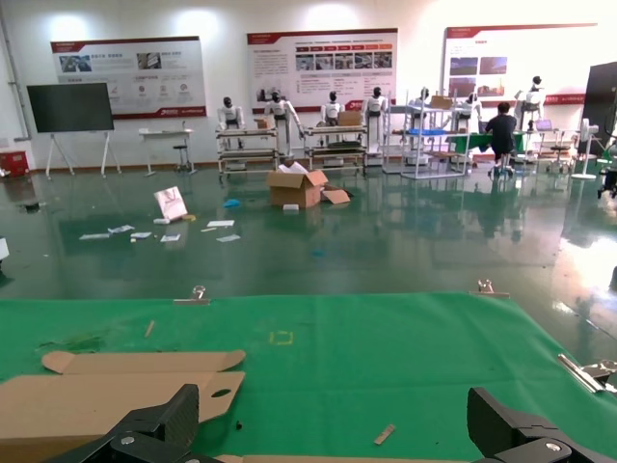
nearer the camera? the spot at (320, 40) or the spot at (418, 220)

Should be the spot at (418, 220).

Which of the spot at (198, 268) or the spot at (59, 70) is the shorter distance from the camera?

The spot at (198, 268).

Between the spot at (454, 82) and the spot at (100, 278), which is further from where the shot was taken?

My answer is the spot at (454, 82).

Tell me how far into the scene the spot at (523, 149) sits, measured from the camera.

The depth is 637 centimeters.

